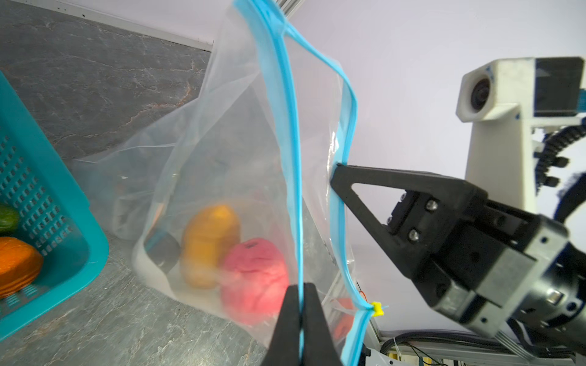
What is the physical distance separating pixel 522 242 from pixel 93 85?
1.719 ft

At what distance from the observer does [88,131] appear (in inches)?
12.08

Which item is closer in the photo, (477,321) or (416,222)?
(477,321)

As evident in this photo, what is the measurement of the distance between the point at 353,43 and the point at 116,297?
2.196 feet

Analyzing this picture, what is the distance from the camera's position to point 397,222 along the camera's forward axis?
0.153 m

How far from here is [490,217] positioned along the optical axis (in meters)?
0.116

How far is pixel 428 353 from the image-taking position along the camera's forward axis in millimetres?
604

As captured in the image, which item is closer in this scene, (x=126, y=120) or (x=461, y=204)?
(x=461, y=204)

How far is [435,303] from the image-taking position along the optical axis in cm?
11.1

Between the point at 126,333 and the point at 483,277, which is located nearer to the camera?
the point at 483,277

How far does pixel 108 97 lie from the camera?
342mm

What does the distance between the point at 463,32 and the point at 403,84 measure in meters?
0.136

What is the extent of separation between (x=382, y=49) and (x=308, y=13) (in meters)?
0.228

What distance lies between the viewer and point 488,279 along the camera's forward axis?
102mm

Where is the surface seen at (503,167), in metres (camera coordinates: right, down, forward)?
(0.126, -0.007, 0.125)

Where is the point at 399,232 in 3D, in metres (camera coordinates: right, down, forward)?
(0.073, 0.035, 0.146)

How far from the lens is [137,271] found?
0.289 metres
